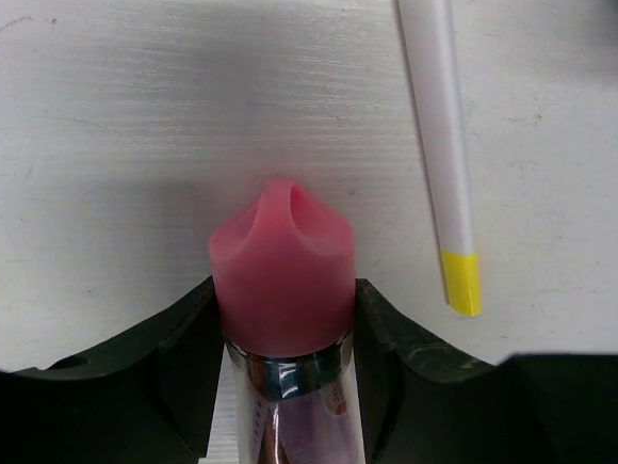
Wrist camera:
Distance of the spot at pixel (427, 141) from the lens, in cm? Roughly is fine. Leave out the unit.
13

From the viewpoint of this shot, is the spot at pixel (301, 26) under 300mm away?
yep

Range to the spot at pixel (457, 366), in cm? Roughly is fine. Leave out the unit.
7

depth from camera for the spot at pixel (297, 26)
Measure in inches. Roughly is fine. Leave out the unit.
4

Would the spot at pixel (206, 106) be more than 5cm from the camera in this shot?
yep

